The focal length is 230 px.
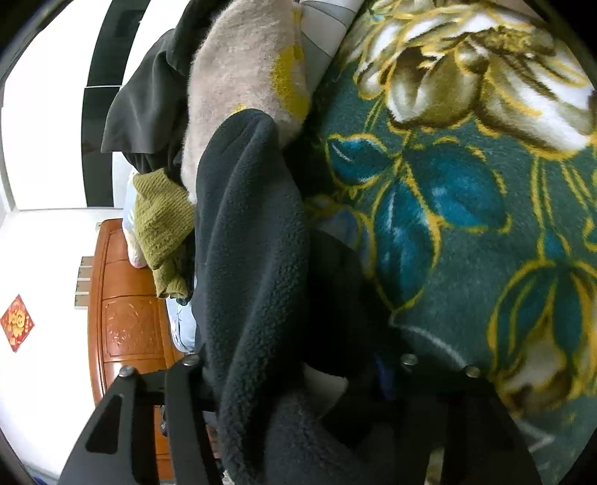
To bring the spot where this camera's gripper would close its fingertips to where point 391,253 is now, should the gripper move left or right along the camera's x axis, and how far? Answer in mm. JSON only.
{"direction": "right", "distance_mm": 57}

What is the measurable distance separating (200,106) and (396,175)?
176mm

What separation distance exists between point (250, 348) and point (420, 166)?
130 mm

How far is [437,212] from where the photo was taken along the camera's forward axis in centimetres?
11.1

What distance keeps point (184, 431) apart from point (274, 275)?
64 mm

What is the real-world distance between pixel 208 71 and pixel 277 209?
0.155 metres

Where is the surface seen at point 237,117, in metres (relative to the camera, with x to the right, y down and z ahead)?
(-0.043, -0.095, 0.136)

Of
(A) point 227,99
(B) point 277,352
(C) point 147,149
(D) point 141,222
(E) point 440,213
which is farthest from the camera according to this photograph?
(D) point 141,222

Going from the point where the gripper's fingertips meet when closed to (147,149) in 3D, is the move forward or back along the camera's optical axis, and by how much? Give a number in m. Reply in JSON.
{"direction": "forward", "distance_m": 0.092}

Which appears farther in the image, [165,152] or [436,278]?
[165,152]

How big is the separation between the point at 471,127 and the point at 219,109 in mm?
188

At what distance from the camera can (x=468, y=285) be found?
95 mm

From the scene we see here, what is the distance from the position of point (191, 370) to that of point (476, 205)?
0.508ft

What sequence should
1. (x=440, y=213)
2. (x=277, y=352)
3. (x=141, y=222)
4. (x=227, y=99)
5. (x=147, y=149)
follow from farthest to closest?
(x=141, y=222)
(x=147, y=149)
(x=227, y=99)
(x=440, y=213)
(x=277, y=352)

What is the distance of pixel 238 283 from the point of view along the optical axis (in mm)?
90

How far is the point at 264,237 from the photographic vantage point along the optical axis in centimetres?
9.7

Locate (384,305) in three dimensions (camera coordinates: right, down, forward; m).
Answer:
(0.056, 0.034, 0.139)

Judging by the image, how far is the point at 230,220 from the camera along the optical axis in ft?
0.324

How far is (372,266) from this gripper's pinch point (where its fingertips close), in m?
0.057

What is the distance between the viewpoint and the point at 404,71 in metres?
0.095

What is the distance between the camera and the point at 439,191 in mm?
108

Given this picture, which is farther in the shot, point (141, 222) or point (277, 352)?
point (141, 222)

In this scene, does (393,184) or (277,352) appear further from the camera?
(393,184)

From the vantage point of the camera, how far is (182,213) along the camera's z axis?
327 millimetres

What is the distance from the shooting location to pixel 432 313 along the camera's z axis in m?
0.112

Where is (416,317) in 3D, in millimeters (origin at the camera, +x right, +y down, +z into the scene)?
(71, 39, 120)

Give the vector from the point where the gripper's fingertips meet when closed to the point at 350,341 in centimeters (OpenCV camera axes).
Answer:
(2.2, 0.3, -3.6)
